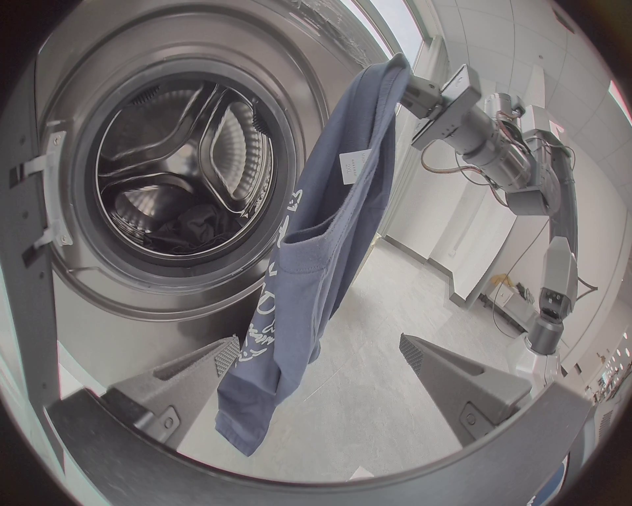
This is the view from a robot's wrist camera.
The distance from the camera to the point at (165, 268) is 23.0 centimetres.
The direct distance between the point at (387, 346) and the point at (397, 298) works out to 46.5 centimetres.
The depth of the point at (387, 346) is 67.0 centimetres.
Depth comparison of the point at (409, 230) and the point at (215, 159): the farther is the point at (409, 230).
The photo places the point at (434, 260) at a depth of 208.7 centimetres.
The depth at the point at (397, 298) is 106.1 centimetres.
Looking through the camera, the point at (199, 119) is about 30.3 centimetres away.
